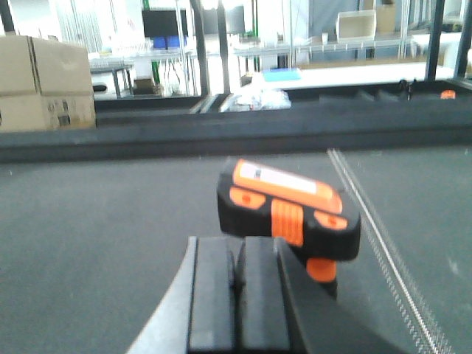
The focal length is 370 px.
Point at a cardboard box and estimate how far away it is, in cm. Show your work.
Position in the image: (46, 90)
Edge pixels: (47, 40), (47, 128)
Span in the image = 128 - 40 = 88 px
Actual span ≈ 21.7 cm
Depth = focal length · actual span / span in the image = 370 · 21.7 / 88 = 91.2 cm
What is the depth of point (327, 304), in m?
0.084
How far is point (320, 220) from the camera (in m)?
0.241
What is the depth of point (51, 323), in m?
0.397
